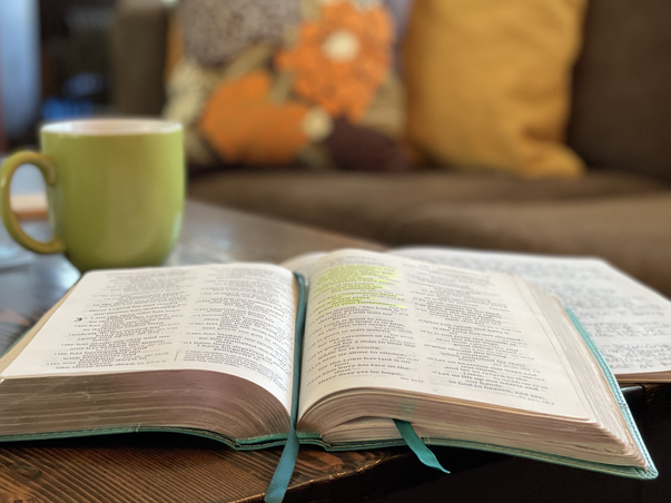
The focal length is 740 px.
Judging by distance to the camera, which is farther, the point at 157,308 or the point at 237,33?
the point at 237,33

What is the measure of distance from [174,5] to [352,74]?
62 centimetres

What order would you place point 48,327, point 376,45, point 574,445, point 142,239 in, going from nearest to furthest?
point 574,445 → point 48,327 → point 142,239 → point 376,45

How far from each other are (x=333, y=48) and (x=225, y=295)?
1.20 m

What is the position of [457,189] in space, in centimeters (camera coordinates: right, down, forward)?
(24, -12, 146)

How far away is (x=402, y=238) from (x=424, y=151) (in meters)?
0.56

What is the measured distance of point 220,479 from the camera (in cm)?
38

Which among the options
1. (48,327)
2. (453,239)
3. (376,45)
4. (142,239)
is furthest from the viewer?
(376,45)

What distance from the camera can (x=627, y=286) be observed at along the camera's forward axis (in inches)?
25.8

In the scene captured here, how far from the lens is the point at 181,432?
1.34 ft

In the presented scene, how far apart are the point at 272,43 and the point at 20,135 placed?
1.73m

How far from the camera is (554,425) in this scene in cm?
40

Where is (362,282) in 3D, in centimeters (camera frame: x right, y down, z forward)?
(2, 2, 53)

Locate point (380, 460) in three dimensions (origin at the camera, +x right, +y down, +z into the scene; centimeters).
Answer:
(2, 11, 40)

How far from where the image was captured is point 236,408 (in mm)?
406

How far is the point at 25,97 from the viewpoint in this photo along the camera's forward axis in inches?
117

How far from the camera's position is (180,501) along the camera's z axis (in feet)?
1.18

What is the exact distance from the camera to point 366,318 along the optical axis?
0.47m

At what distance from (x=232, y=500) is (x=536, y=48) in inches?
57.6

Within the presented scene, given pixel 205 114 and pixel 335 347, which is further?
pixel 205 114

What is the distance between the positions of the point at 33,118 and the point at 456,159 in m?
2.07

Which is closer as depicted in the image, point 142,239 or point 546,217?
point 142,239

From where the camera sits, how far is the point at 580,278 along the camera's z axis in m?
0.67
